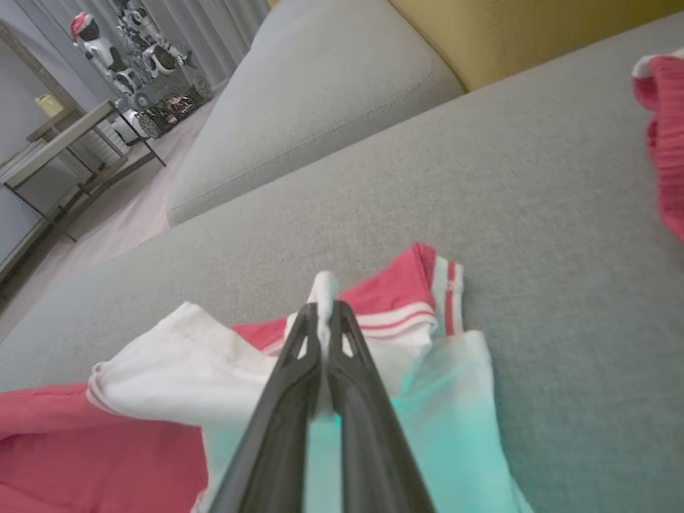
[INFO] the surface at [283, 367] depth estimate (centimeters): 7.9
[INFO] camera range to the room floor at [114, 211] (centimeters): 206.1
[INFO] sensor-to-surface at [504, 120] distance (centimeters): 28.0
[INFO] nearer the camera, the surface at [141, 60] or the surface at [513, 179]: surface at [513, 179]
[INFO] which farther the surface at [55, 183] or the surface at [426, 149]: surface at [55, 183]
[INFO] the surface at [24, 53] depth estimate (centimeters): 260.1
